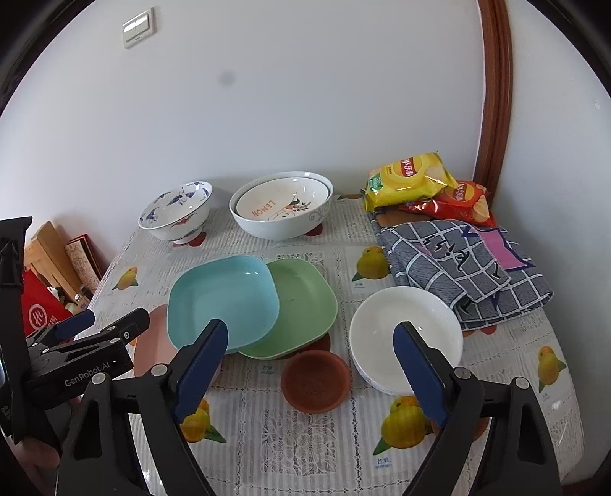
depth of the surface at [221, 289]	306 mm
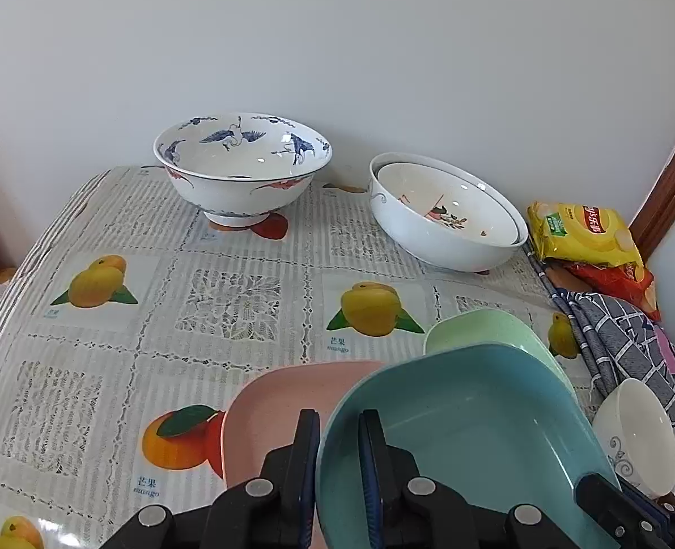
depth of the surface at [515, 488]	120 mm
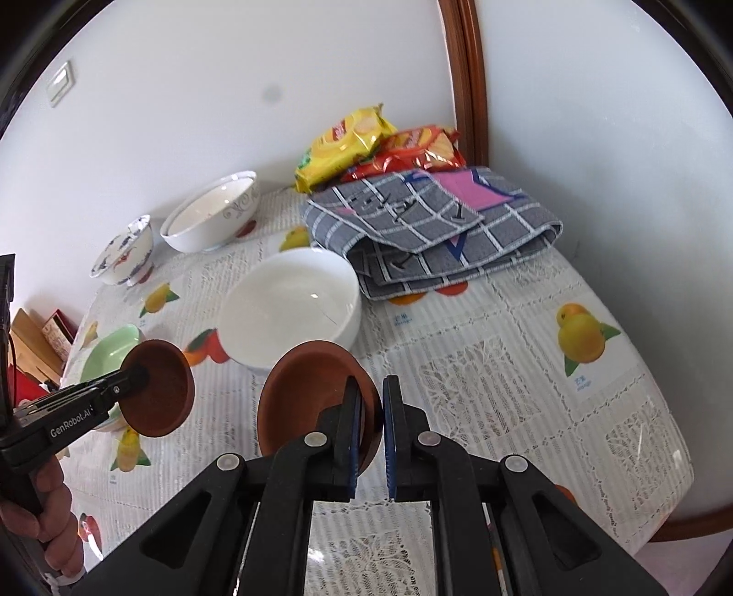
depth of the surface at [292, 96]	401 mm
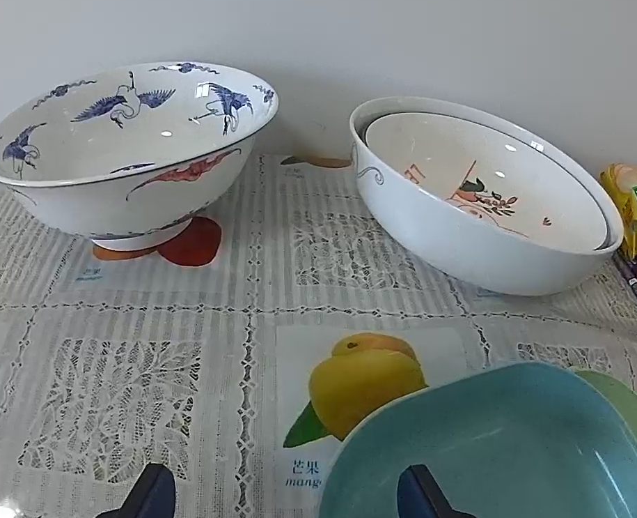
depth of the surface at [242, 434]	168 mm
